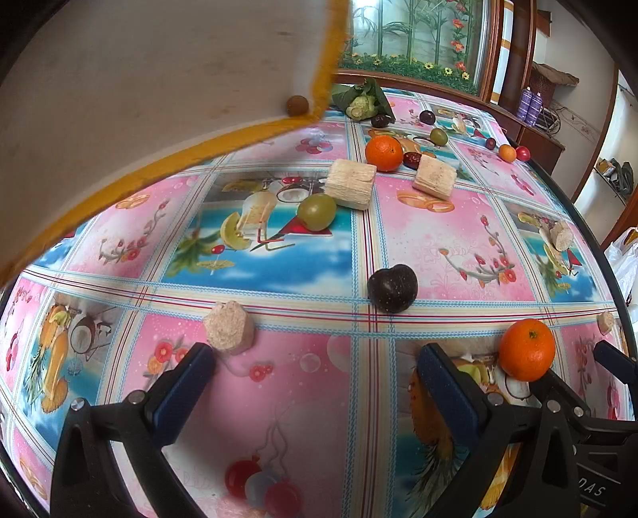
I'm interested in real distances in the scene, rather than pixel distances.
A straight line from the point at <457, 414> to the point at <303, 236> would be 13.4 cm long.
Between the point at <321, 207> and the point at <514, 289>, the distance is 15.1 cm.
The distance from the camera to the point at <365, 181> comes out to 14.7 cm.
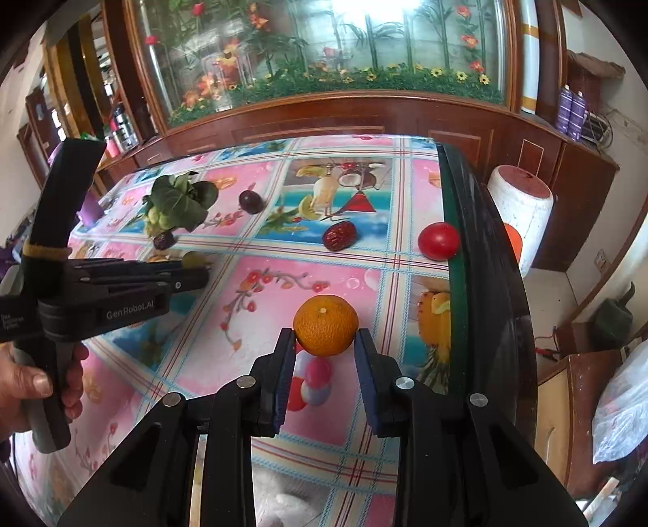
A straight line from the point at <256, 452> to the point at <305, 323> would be 8.2 cm long.
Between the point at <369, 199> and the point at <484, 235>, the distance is 11.6 cm.
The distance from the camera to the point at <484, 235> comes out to 18.3 cm.
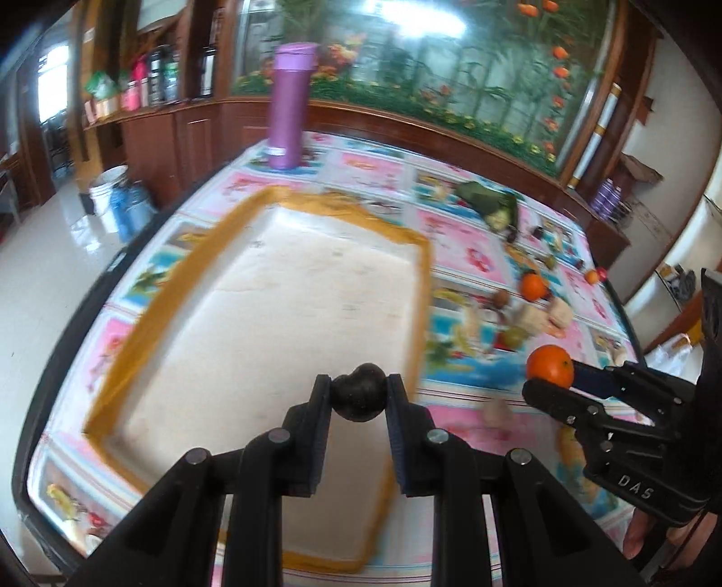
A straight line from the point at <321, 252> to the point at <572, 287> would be 42.5 cm long.
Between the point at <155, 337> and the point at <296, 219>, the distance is 19.5 cm.
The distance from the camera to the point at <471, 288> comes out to 30.3 cm.
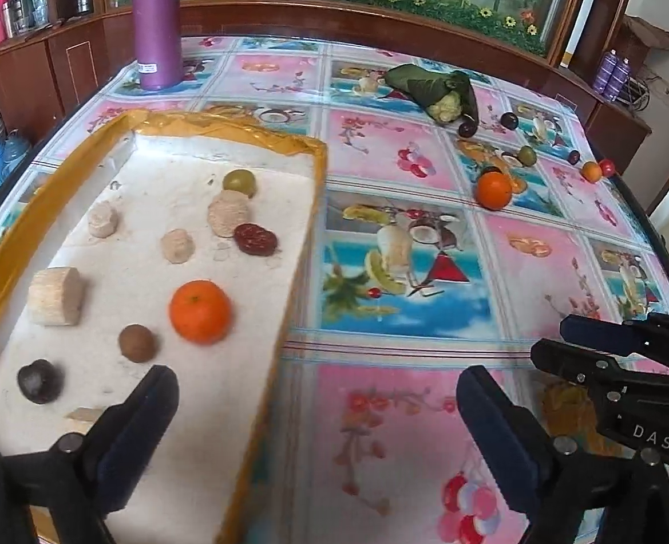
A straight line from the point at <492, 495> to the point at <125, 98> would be 53.9 cm long.
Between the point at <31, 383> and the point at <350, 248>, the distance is 22.7 cm.
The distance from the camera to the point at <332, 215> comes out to 26.8 cm.
